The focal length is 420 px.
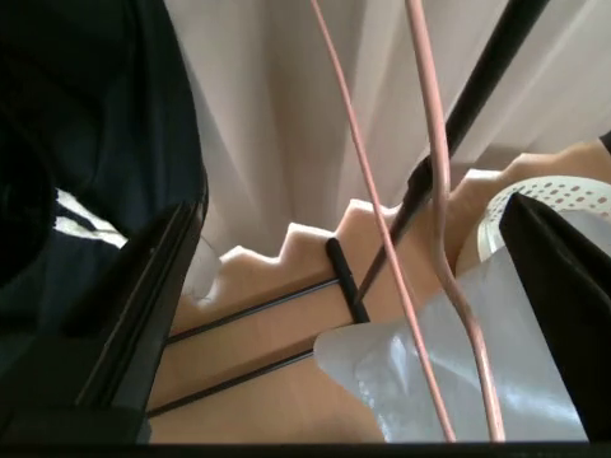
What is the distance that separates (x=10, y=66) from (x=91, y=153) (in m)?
0.073

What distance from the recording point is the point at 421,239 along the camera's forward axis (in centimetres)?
133.0

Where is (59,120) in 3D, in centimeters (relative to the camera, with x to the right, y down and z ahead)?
(-17.7, -7.8, 30.4)

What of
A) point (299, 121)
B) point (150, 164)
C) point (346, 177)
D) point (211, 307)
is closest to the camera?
point (150, 164)

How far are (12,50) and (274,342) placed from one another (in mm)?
1027

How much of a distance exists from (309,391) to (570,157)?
1184 mm

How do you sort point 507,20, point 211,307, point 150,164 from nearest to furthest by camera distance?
point 507,20 → point 150,164 → point 211,307

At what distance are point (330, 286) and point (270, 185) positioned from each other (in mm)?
477

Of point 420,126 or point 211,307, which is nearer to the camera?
point 420,126

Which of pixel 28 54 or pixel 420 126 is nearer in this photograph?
pixel 28 54

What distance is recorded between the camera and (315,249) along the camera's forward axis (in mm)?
1312

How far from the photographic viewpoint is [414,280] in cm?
127.4

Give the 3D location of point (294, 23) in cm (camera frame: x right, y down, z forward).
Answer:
(-1.5, -27.3, 55.4)

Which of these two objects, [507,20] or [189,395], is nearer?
[507,20]

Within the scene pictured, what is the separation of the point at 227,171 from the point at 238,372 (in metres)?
0.652

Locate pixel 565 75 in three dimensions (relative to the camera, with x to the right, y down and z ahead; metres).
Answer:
(0.581, -0.343, 0.910)

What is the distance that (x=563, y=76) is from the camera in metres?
0.914

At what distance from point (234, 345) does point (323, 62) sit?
2.773 ft

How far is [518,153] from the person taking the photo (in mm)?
1294

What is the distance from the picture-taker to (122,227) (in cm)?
37.8

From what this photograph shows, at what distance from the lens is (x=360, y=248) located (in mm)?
1316

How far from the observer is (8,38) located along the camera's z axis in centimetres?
27.9

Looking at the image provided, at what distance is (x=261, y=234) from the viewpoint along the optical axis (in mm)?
1065
